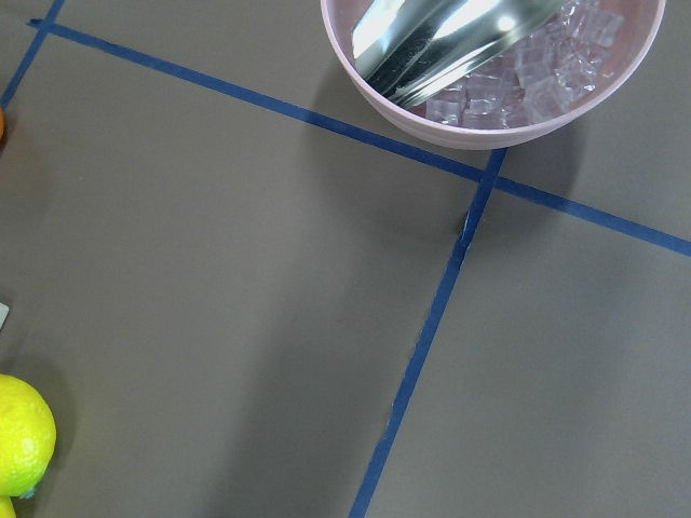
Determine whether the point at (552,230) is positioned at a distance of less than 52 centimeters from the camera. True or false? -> true
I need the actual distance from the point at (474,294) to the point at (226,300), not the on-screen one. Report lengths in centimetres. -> 18.5 centimeters
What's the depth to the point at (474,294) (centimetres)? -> 36.2 centimeters
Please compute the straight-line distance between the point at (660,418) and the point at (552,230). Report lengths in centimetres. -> 14.6 centimeters
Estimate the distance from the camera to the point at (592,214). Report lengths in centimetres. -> 36.3 centimeters
